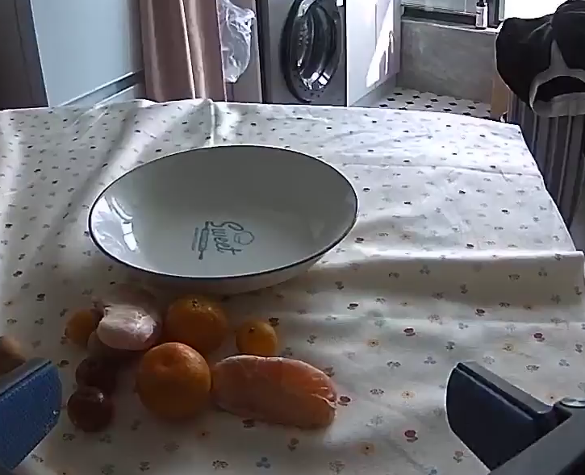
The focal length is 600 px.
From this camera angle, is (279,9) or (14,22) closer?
(14,22)

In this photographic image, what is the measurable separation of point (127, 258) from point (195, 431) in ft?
0.524

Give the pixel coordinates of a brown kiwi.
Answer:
(6, 354)

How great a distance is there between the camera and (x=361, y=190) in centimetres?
55.4

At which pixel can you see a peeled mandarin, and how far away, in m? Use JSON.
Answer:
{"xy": [275, 388], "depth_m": 0.328}

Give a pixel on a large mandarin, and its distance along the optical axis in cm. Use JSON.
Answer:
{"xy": [174, 380], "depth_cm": 31.4}

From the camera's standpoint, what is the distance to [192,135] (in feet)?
2.210

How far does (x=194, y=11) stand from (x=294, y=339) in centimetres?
129.9

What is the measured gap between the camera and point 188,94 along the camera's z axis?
1535mm

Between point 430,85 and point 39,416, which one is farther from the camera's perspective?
point 430,85

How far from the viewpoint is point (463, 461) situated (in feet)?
0.976

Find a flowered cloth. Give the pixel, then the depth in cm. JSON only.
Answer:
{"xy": [436, 205], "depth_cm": 52.3}

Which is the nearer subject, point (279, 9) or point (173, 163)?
point (173, 163)

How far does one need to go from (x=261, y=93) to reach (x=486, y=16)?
1.458m

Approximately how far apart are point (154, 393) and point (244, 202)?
0.238m

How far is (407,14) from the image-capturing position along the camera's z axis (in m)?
2.967

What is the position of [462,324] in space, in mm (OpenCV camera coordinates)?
(115, 59, 392)

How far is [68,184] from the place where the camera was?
58.0 centimetres

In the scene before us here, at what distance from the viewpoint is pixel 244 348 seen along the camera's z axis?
1.189 ft

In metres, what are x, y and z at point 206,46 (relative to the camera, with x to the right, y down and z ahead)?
(-0.226, -0.514, 1.552)

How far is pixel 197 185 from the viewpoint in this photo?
1.734ft
